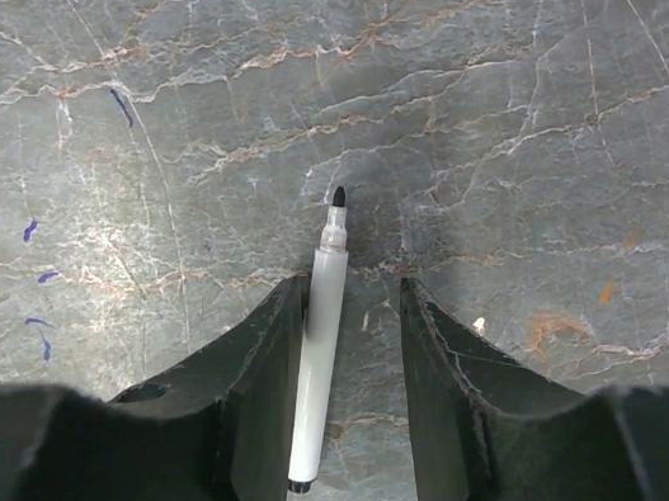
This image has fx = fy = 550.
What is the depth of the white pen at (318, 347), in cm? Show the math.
Real span ≈ 8.9 cm
Opposite edges: (298, 491), (341, 188)
Span in the image = √((341 − 298)² + (491 − 188)²) = 306 px
Distance from the camera = focal length × real span ÷ span in the image = 550 × 8.9 ÷ 306 = 16.0 cm
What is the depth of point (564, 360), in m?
0.16
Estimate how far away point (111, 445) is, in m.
0.04
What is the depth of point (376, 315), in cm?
15.7
